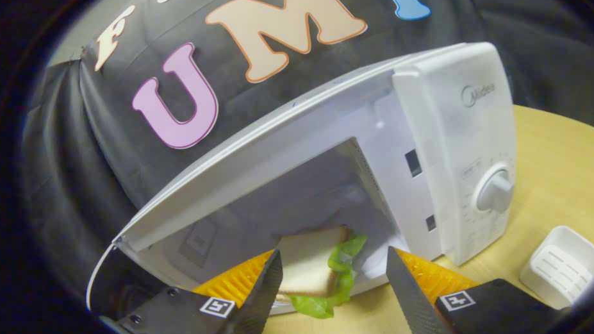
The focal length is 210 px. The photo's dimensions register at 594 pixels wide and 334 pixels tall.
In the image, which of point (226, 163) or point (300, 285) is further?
point (300, 285)

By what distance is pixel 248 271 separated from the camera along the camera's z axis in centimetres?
10.9

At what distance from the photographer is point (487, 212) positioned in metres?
0.119

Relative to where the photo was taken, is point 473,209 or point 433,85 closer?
point 433,85

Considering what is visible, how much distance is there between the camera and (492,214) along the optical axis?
0.122m

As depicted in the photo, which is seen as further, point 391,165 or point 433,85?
point 391,165

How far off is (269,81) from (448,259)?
0.563 m

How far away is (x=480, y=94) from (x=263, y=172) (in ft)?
0.525

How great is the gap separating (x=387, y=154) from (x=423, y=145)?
0.027 metres

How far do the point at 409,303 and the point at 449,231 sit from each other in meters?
0.107

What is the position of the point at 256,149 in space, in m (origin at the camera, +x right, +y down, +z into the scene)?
(-0.026, -0.013, 0.129)

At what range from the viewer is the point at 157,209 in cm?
15.5

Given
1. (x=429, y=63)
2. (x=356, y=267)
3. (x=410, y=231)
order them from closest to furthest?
1. (x=429, y=63)
2. (x=410, y=231)
3. (x=356, y=267)

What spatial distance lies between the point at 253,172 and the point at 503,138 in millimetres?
192

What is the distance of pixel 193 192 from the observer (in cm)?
14.5

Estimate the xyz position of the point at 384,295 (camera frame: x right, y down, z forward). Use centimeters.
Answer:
(10.7, 19.7, 20.3)

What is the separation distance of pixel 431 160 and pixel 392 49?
0.535m

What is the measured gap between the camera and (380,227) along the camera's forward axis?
0.273 metres

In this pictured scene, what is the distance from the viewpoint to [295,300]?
18.8 centimetres

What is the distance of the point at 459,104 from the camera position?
87 mm

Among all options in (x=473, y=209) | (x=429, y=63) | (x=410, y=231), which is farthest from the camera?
(x=410, y=231)

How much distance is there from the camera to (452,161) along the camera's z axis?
102mm

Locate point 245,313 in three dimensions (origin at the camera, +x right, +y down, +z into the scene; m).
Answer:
(-0.027, 0.073, 0.066)
